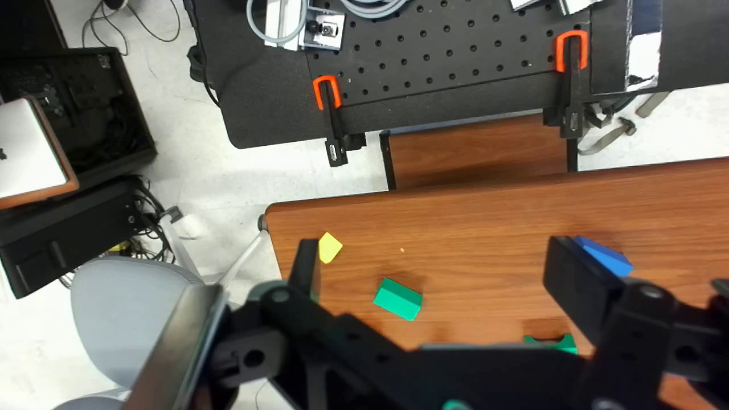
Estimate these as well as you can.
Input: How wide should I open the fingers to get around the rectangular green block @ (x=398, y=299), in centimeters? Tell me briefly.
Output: The breadth of the rectangular green block @ (x=398, y=299) is about 4.1 cm.
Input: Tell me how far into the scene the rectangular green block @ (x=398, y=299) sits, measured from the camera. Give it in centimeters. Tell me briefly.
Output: From the lens, the rectangular green block @ (x=398, y=299) is about 58.1 cm away.
